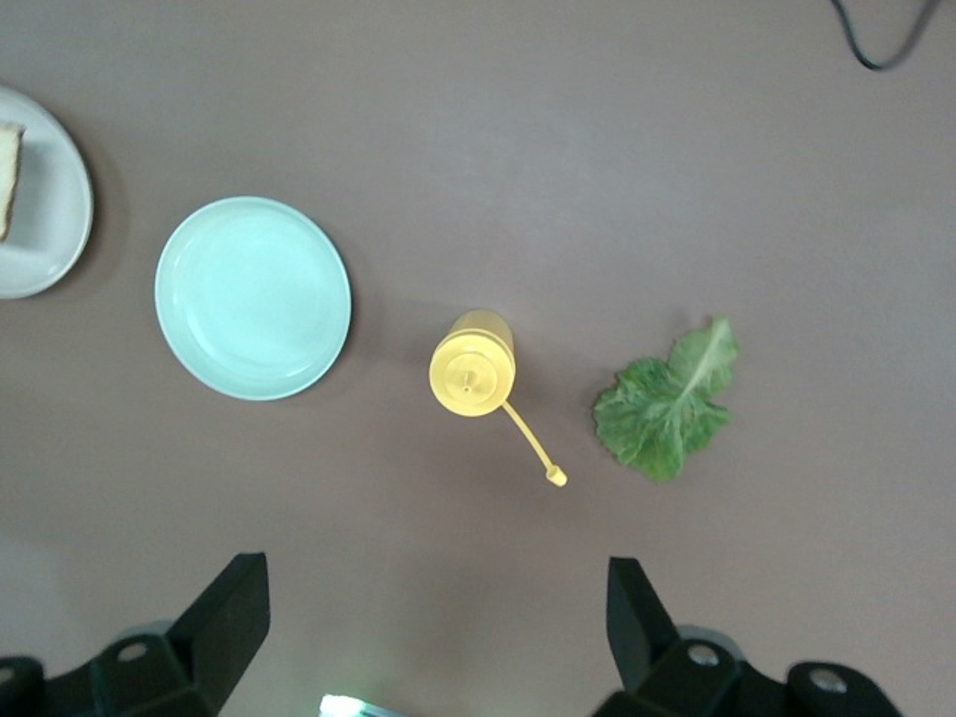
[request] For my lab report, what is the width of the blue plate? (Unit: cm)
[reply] 20 cm
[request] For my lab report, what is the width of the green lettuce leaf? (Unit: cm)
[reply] 10 cm
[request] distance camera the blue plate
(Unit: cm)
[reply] 58 cm
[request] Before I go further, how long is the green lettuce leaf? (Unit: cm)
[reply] 16 cm
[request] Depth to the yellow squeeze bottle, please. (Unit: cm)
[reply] 41 cm
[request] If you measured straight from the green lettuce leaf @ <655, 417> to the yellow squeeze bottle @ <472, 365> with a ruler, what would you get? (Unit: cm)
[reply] 24 cm
